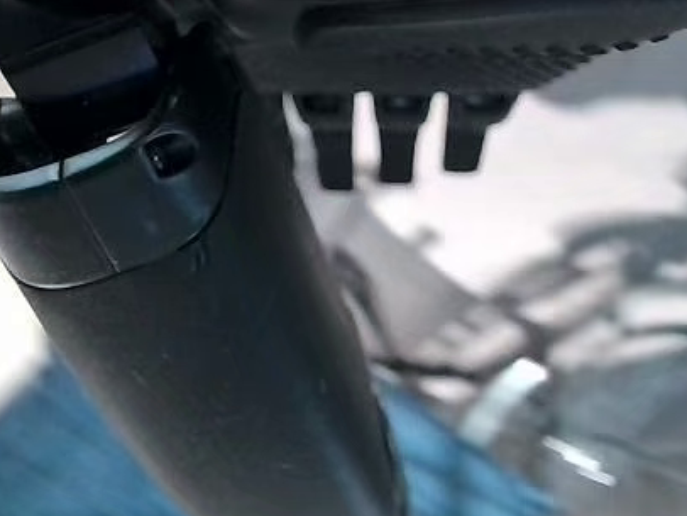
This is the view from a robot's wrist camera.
(1) What depth would a depth sensor at the camera report for the spot at (x=645, y=166)? Measure in meters. Just the number.
Solution: 0.655
(2) How far does the spot at (x=32, y=208) lie from the point of view of this shot? Measure in meters. Just the number.
Solution: 0.065
(3) So how far away from us is the spot at (x=205, y=234) in this picture? Measure in meters. Just the number.
Solution: 0.070
(4) camera to the spot at (x=293, y=308) distance pls
Measure in meters. Just the number.
Solution: 0.084
(5) How far is the spot at (x=193, y=417) from me, looking through this camera? Measure in meters. Just the number.
Solution: 0.084
(6) Find the depth of the spot at (x=591, y=41). Measure in meters. Just the number.
Solution: 0.068
(7) Estimate the real-world distance between the spot at (x=356, y=73) and the spot at (x=32, y=208). Measure in meters. Just the number.
Solution: 0.051
